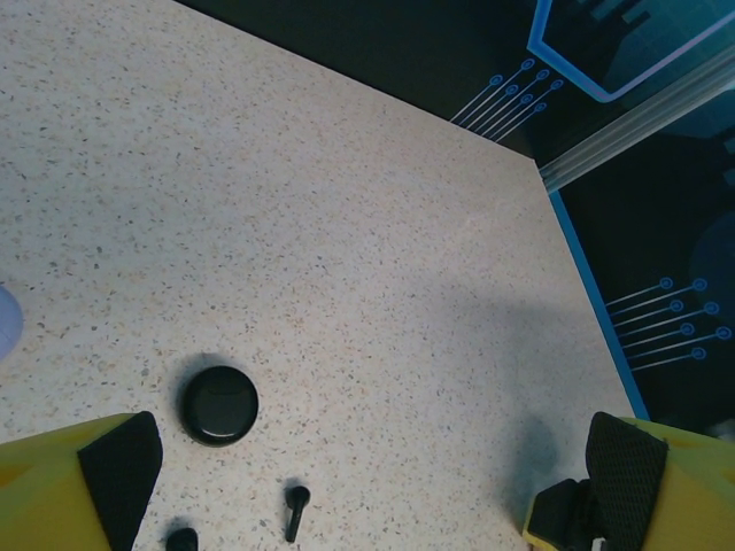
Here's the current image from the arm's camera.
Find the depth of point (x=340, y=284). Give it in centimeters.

39.6

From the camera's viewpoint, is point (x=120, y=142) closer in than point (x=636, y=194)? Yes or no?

yes

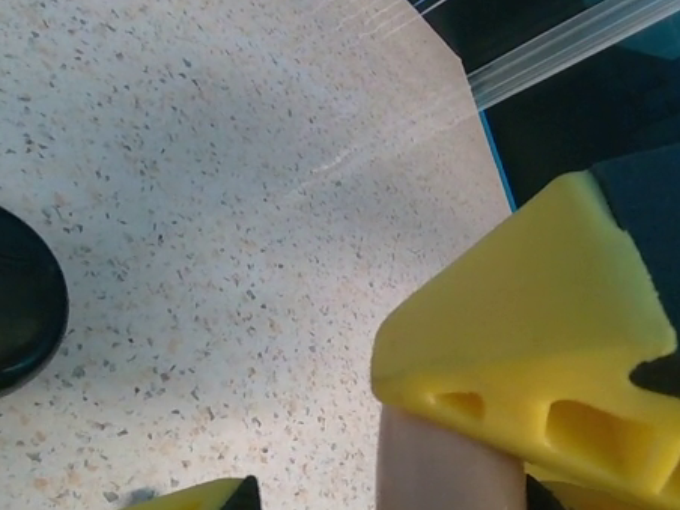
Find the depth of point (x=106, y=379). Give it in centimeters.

17.2

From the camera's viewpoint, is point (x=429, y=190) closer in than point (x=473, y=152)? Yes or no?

yes

